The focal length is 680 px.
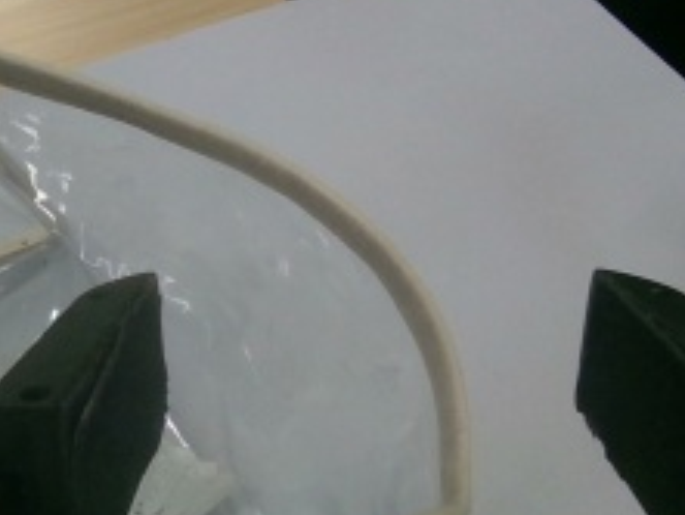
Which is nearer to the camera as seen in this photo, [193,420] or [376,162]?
[193,420]

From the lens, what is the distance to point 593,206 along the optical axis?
0.498 m

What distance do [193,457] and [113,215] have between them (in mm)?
144

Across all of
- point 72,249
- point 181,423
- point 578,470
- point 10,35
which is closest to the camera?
point 181,423

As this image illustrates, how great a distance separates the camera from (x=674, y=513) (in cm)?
8.1

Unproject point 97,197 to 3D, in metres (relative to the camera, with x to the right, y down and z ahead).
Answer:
(-0.139, -0.034, 0.375)

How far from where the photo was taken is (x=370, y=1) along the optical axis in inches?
21.32

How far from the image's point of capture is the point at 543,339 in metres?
0.422

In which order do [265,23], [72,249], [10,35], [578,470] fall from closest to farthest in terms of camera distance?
1. [72,249]
2. [578,470]
3. [10,35]
4. [265,23]

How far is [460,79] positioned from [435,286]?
19.3 centimetres

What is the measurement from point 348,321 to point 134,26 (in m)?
0.270

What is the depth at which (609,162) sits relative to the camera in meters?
0.529

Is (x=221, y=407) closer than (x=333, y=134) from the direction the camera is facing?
Yes

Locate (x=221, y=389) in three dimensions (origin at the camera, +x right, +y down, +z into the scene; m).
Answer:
(-0.062, 0.068, 0.341)

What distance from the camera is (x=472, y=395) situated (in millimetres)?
385

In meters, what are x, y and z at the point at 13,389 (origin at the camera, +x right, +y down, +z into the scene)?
(-0.034, 0.014, 0.068)

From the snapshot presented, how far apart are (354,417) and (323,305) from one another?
0.218ft

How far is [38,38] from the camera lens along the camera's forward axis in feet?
1.464

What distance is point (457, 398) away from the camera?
13.2 cm

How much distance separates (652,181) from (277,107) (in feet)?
0.974

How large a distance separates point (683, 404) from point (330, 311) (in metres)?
0.309

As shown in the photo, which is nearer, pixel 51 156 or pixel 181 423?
pixel 181 423

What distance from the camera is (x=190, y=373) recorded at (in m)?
0.339
